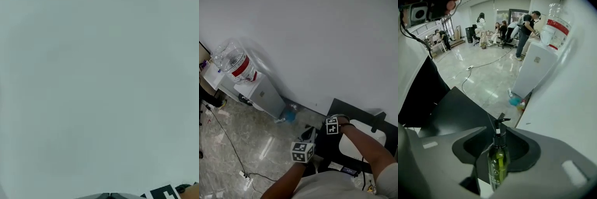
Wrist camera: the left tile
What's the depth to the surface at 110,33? It's roughly 44.4 centimetres from the lens.
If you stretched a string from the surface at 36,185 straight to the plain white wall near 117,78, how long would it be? It comes to 58.7 centimetres.
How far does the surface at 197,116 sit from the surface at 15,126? ~76.2 centimetres
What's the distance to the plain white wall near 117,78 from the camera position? I'd say 42.5 centimetres.
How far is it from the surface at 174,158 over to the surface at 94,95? My estimate is 40.4 centimetres.
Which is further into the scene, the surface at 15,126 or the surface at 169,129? It's the surface at 15,126.
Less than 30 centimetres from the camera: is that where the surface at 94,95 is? No
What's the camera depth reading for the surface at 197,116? Roughly 38.4 centimetres.
